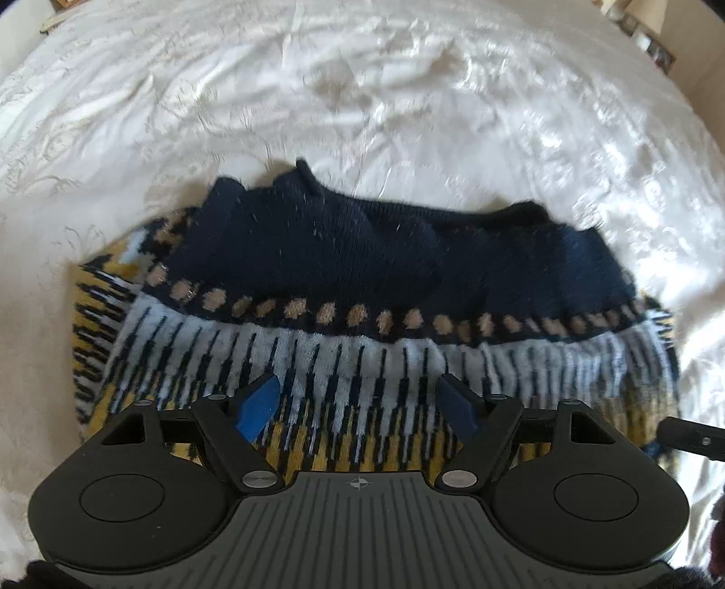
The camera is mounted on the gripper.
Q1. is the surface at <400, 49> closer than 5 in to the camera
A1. no

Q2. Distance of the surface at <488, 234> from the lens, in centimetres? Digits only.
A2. 21.2

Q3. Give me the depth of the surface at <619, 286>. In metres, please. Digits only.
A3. 0.197

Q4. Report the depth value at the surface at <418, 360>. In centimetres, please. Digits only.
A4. 15.3

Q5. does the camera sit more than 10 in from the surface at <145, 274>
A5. no

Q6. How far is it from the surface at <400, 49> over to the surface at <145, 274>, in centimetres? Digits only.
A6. 33.8

